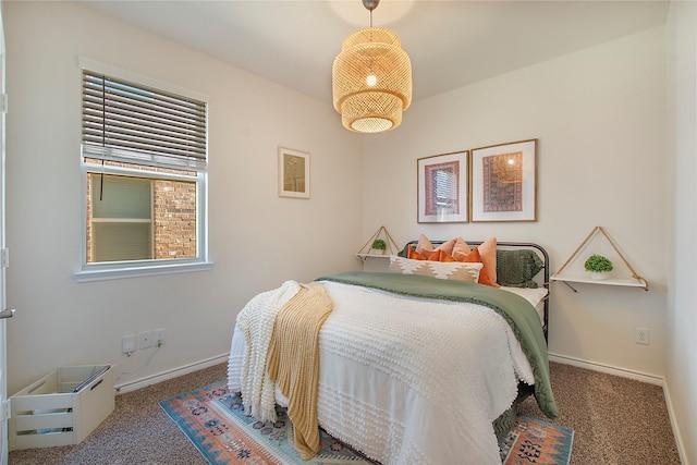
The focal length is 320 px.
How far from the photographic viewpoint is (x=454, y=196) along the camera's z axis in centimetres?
331

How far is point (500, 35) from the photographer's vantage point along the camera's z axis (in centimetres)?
240

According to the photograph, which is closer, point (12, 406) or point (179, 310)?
point (12, 406)

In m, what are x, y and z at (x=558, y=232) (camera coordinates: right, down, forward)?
(1.78, 0.00, 2.72)

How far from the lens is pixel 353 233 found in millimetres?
3992

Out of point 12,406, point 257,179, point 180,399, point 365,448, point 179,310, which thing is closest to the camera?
point 365,448

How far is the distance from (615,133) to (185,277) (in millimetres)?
3536

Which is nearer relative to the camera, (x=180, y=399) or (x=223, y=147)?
(x=180, y=399)

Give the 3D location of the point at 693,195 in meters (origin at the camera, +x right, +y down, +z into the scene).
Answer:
(1.59, -0.17, 1.48)

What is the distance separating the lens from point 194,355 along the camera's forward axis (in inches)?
103

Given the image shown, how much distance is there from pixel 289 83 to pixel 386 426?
3.03 m

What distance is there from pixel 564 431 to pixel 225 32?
3.35 meters

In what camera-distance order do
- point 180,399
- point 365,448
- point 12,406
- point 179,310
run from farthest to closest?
point 179,310 → point 180,399 → point 12,406 → point 365,448

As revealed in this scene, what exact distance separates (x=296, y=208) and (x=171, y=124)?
1333mm

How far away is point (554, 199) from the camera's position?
2736 mm

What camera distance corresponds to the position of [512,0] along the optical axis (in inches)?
80.4

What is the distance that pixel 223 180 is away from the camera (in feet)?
9.02

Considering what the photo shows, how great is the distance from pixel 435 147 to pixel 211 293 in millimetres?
2646

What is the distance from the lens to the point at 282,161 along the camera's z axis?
319cm

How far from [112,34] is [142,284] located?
174 cm

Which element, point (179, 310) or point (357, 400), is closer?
point (357, 400)

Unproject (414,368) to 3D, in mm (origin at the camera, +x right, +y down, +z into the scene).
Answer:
(258, 533, 1256)

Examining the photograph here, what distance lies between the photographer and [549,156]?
2.76 m
